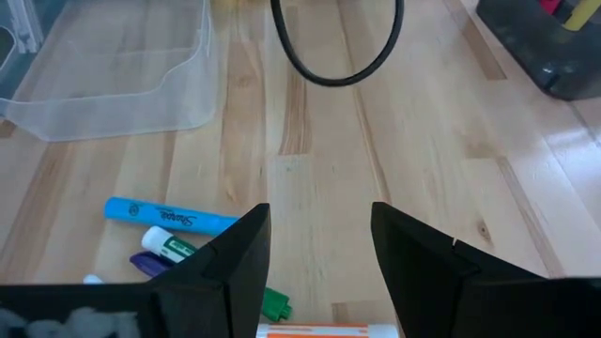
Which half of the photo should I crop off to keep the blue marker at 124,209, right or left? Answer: right
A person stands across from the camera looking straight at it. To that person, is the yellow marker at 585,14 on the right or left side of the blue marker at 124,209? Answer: left
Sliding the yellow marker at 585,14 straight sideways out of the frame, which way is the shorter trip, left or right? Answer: right
